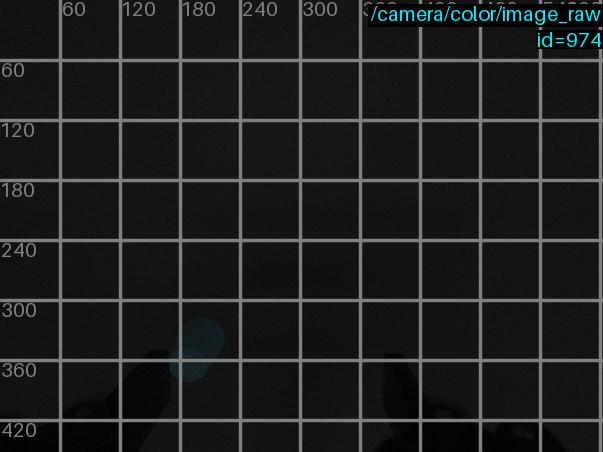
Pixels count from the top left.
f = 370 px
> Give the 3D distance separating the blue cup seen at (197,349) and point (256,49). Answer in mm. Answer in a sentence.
It comes to 436 mm.
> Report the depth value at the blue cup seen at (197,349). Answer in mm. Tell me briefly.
Somewhere near 516 mm.
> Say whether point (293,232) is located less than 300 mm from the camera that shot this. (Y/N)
N
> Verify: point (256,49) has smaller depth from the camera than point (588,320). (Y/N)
Y
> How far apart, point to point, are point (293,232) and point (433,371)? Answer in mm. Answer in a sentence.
I'd say 347 mm.
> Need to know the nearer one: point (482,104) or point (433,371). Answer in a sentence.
The nearer one is point (482,104).
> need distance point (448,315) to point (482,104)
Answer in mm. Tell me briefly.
Estimated: 338 mm.
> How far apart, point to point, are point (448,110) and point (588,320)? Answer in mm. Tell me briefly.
434 mm or so.
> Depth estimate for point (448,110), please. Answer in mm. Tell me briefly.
Roughly 538 mm.
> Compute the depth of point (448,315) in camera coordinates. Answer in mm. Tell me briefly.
Maybe 607 mm.
